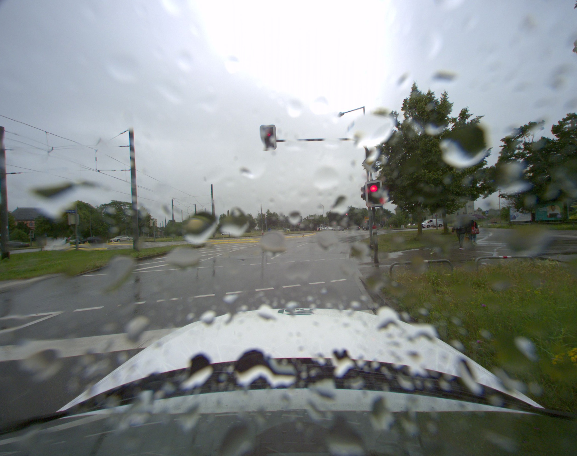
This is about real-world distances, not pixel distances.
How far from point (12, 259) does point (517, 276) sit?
81.1 ft

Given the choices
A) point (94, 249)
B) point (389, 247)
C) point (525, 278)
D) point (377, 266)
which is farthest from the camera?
point (94, 249)

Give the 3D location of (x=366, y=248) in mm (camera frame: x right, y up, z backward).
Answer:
(4326, -1242, -12553)

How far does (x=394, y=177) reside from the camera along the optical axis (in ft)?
50.9

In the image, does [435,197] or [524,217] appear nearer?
[435,197]

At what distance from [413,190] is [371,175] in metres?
9.34

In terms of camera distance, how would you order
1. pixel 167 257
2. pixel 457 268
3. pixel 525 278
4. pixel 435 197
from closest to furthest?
pixel 525 278, pixel 457 268, pixel 167 257, pixel 435 197

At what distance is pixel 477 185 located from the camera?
72.5 ft

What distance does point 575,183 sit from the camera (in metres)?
30.1

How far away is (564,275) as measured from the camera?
4253 millimetres

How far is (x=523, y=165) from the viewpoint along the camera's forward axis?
34786mm

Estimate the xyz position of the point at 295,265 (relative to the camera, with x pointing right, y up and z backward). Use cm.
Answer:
(13, -151, -845)

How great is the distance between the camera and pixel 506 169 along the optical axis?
36.0 meters

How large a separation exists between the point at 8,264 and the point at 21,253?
8642mm

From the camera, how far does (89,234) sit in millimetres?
58973

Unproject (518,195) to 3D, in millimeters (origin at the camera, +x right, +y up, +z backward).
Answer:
(37421, 5049, -35820)

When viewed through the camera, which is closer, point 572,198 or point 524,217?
point 572,198

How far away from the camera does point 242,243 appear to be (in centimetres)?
2137

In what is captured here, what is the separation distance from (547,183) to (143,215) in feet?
322

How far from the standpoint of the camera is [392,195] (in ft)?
59.0

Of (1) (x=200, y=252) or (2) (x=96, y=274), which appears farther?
(1) (x=200, y=252)

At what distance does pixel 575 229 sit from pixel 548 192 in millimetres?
17485

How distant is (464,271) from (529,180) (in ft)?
147
